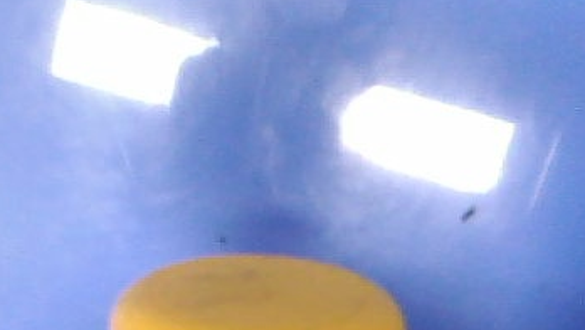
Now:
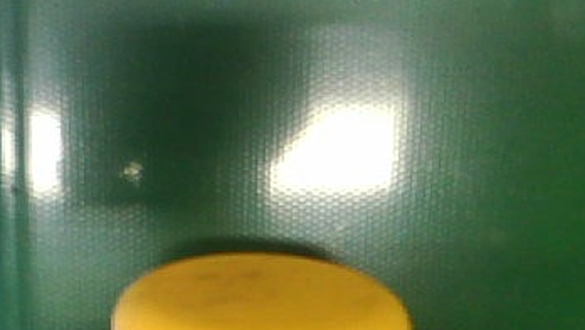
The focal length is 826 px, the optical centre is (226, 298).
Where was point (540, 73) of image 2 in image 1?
out of view
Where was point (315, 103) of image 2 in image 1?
out of view
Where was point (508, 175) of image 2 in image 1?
out of view
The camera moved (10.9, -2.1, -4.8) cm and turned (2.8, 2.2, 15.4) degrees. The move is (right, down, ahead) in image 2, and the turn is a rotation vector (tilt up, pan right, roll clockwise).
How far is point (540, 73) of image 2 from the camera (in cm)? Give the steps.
In image 1: out of view, so can't triangulate
Estimated depth ~ 12.3 cm
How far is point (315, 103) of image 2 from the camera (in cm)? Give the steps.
In image 1: out of view, so can't triangulate
Estimated depth ~ 12.4 cm
